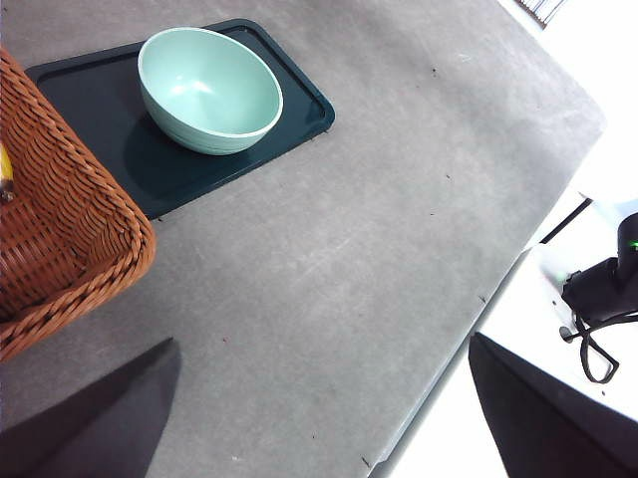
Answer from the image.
<question>Find the real distance, not the image one, between point (137, 457) and point (529, 427).</question>
<answer>Around 8.4 cm</answer>
<question>Is point (529, 427) at a shallower depth than point (5, 409)? Answer yes or no.</question>
<answer>Yes</answer>
<question>Need depth of point (107, 179) from the camera.</question>
<answer>Around 29.3 cm</answer>
